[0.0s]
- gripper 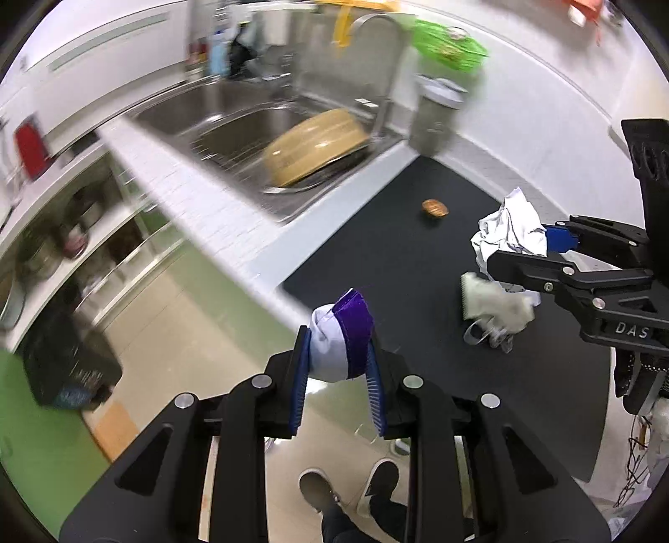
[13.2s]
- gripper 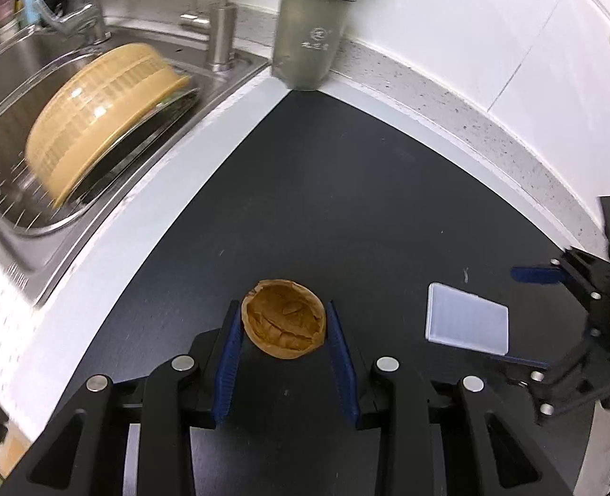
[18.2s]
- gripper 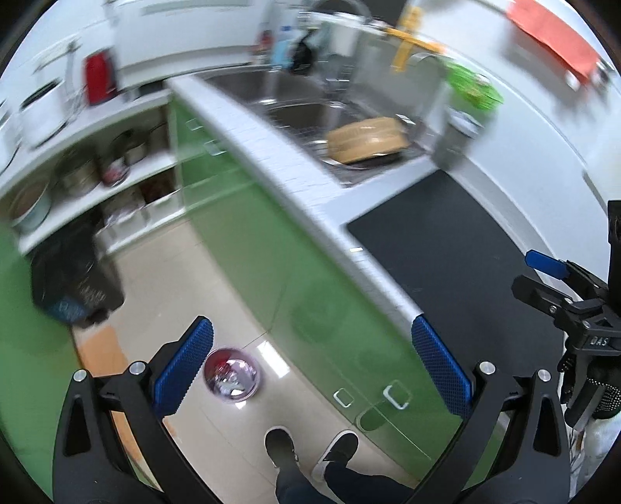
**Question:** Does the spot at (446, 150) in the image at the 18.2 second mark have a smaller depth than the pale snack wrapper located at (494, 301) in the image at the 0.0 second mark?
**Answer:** nope

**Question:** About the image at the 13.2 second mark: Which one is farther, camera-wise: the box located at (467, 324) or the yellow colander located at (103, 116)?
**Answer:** the box

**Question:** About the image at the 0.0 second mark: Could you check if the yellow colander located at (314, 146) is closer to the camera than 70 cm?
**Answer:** yep

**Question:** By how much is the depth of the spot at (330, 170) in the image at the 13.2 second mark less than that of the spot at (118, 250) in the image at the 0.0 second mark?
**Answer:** 65.6 cm

